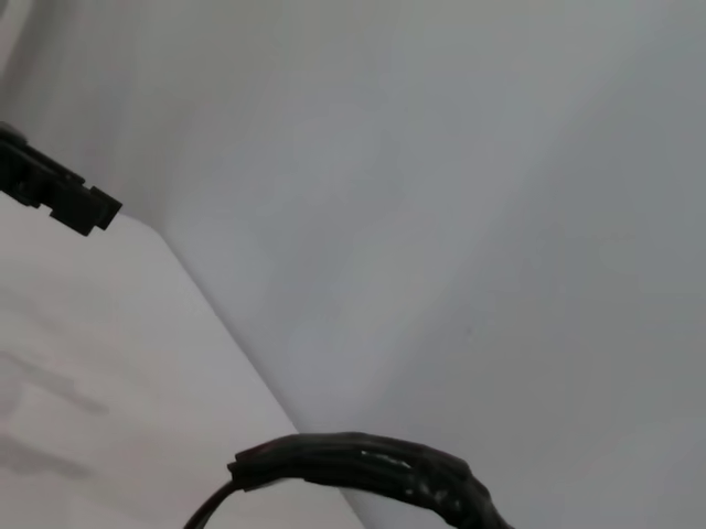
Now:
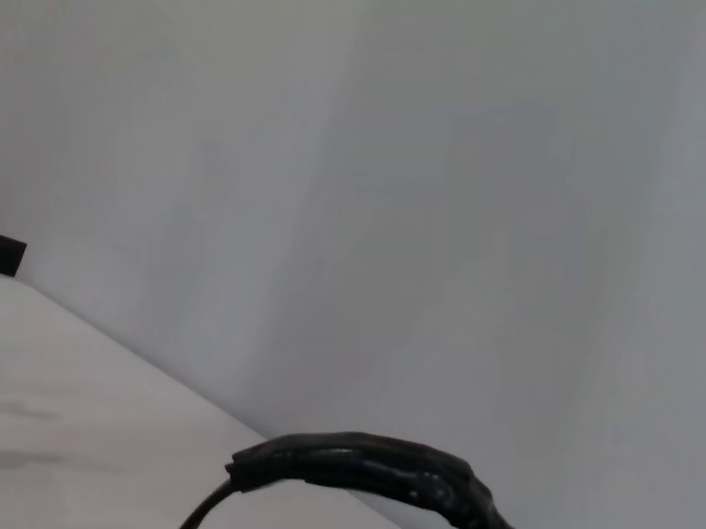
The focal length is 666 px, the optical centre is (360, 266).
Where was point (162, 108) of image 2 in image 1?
[348, 97]
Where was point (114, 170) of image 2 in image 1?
[278, 147]
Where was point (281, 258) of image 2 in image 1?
[428, 309]
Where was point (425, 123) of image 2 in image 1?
[664, 214]
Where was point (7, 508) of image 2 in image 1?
out of view
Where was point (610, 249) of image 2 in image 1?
out of view
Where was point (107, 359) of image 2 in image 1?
[211, 351]
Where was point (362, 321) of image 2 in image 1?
[503, 422]
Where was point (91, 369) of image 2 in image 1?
[191, 361]
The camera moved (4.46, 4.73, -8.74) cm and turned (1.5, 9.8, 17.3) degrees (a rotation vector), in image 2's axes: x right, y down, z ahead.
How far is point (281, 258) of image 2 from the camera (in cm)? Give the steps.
In image 1: (428, 309)
Lens distortion: small
With the camera's turn undone = (428, 309) rotated by (-1.5, -9.8, -17.3) degrees = (328, 321)
Shift in y = 321 - 258 = 63 px
Pixels from centre = 321 - 266 = 55 px
Depth = (focal length · move down - pixels from centre · move ahead) / shift = (666 · 4.73 - 55 · (-8.74)) / 63 = (3150.18 - (-480.7)) / 63 = 3630.88 / 63 = 57.6 cm
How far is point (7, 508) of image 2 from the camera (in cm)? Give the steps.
In image 1: out of view, so can't triangulate
Depth by eye ≈ 35.1 cm
